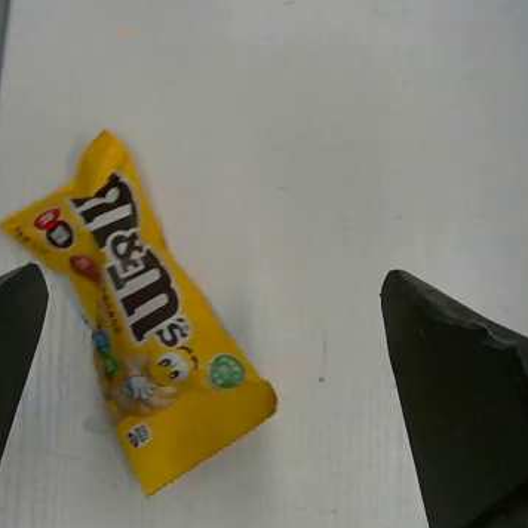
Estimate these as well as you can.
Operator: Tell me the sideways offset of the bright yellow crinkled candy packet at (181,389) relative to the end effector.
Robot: 0.6 in to the left.
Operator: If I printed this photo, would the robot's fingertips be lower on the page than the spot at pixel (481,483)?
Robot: No.
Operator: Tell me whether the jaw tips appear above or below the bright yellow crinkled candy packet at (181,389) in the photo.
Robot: Above.
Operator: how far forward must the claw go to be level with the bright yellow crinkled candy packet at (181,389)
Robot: About 0.6 in.
